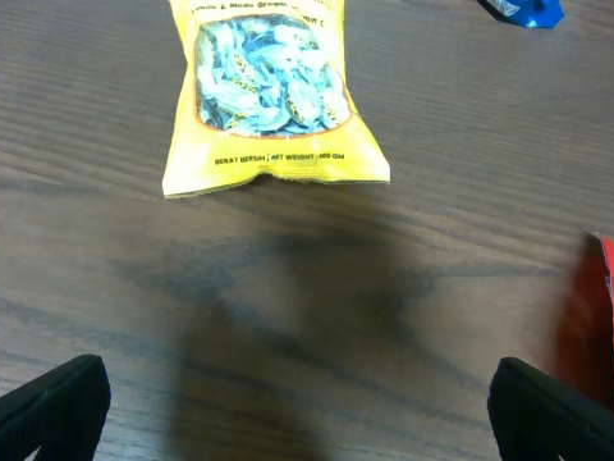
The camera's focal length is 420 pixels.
Operator: distance camera the yellow seed packet at <265, 90>
Give it in millimetres. Tell me briefly.
Robot: About 209 millimetres.
Operator: The surface at <40, 123> — depth, in millimetres? Tell me briefly.
Robot: The depth is 225 millimetres.
Operator: What's the depth of the surface at <275, 158> in this frame, in millimetres? Tell me briefly.
Robot: Depth: 201 millimetres.
Operator: Are the camera and the surface at <159, 186> separated by more than 480 millimetres? Yes or no?
Robot: no
Operator: Check whether the distance from the camera to the surface at <99, 407> exceeds 200 millimetres. Yes or no?
Robot: no
Operator: At what distance from the camera does the surface at <464, 273> appear, in millimetres? Tell me briefly.
Robot: 216 millimetres from the camera.
Operator: Estimate the camera's range to the surface at <291, 101>. Give it in millimetres. Tell me briefly.
Robot: Looks like 209 millimetres.
